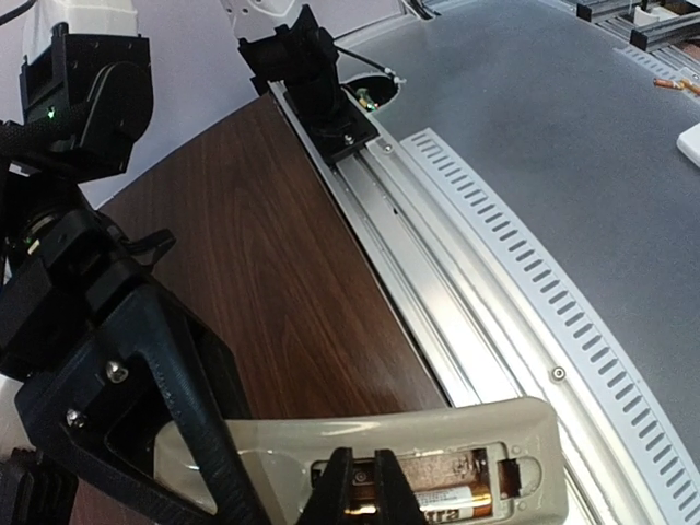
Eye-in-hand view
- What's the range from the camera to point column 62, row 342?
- about 84 millimetres
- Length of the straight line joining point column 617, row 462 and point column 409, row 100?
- about 426 millimetres
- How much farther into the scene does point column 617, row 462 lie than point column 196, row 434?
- about 98 millimetres
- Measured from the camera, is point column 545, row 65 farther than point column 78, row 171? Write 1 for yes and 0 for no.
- 1
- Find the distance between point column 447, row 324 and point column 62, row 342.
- about 244 millimetres
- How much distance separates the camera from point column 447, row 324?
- about 271 millimetres
